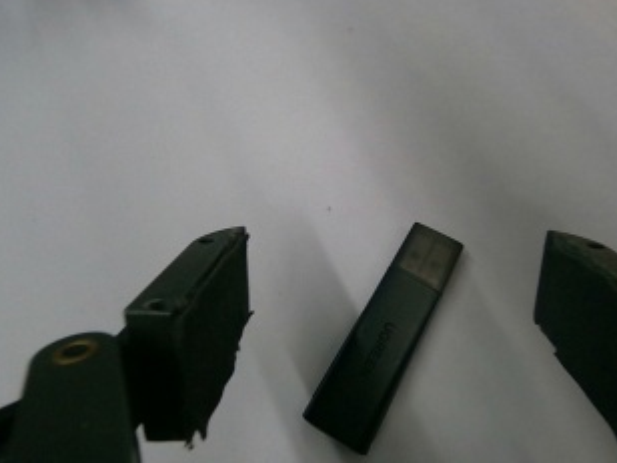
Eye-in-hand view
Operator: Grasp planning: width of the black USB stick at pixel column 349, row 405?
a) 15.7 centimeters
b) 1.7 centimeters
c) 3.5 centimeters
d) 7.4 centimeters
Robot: b
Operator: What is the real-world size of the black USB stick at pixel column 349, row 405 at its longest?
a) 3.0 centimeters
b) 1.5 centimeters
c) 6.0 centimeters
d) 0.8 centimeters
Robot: c
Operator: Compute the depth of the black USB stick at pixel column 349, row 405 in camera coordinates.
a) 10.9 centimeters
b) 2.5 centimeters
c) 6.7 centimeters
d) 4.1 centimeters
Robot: a
